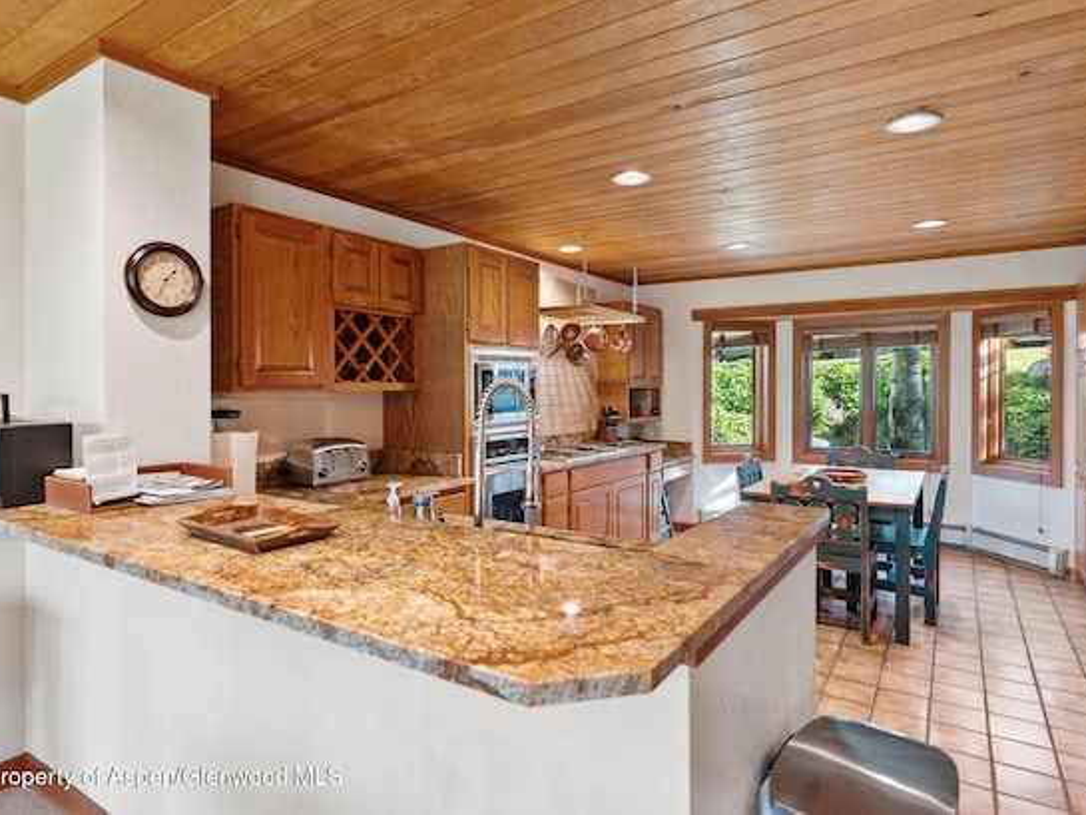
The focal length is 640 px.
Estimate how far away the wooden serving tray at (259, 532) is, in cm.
144.0
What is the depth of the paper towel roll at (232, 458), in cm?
229.3
